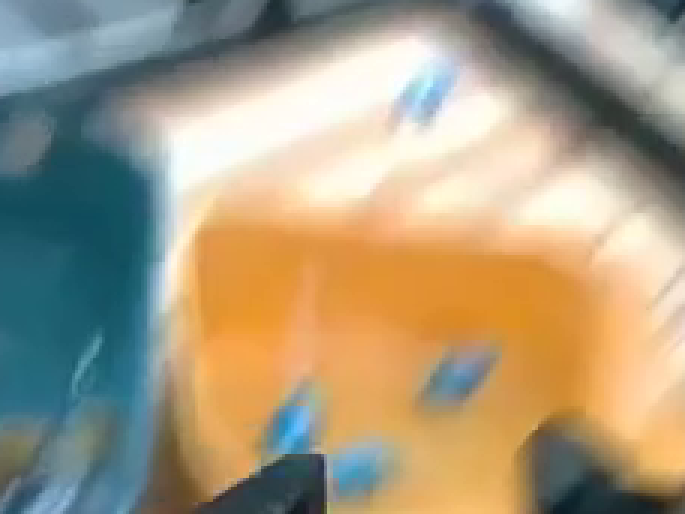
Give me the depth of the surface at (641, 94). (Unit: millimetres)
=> 746 millimetres
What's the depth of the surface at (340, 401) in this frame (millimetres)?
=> 453 millimetres
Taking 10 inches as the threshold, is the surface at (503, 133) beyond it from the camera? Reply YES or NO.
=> YES
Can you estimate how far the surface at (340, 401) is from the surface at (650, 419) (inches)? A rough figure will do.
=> 6 inches
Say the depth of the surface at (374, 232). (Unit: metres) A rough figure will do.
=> 0.43 metres
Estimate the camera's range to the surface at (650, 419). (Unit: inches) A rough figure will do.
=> 16 inches
